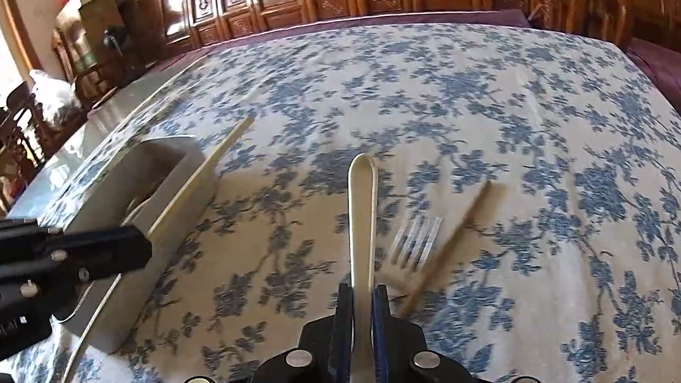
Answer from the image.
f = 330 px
Poking the blue floral cloth at x=606, y=275 so it moves toward the image's vertical centre line: left or right side?
A) right B) left
A)
Which vertical edge of the frame is the closest one to the blue floral cloth at x=606, y=275, left or right?
A) left B) right
B)
